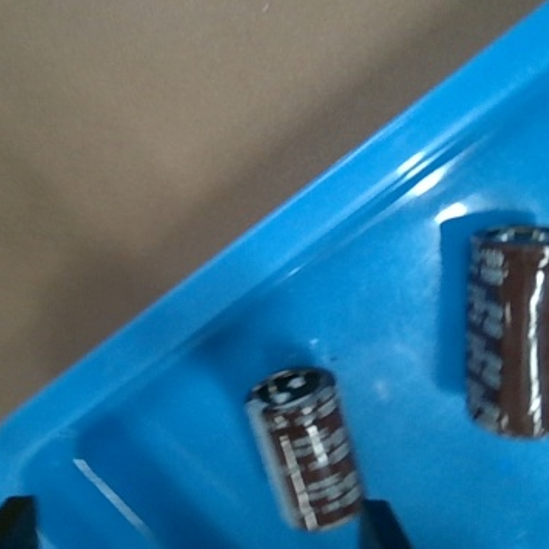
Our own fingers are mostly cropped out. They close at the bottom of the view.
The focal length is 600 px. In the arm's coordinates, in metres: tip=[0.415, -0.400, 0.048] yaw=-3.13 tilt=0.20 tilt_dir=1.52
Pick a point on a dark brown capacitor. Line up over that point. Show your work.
Dark brown capacitor: at (525, 265)
Where the gripper would land: (208, 440)
Error right in the picture: about 0.093 m
Error up in the picture: about 0.069 m
Picture right, in the arm's axes = (cos(yaw), sin(yaw)) = (cos(-3.13), sin(-3.13)) = (-1.000, -0.012)
Picture up, in the arm's axes = (-sin(yaw), cos(yaw)) = (0.012, -1.000)
Move = error right * picture right + error up * picture up = 0.093 * (-1.000, -0.012) + 0.069 * (0.012, -1.000) = (-0.092, -0.070) m
New position = tip + move = (0.415, -0.400) + (-0.092, -0.070) = (0.323, -0.470) m
Distance to move = sqrt((-0.092)^2 + (-0.070)^2) = 0.116 m
Lined up before the move (within 0.02 m)? 0.116 >= 0.02, so no
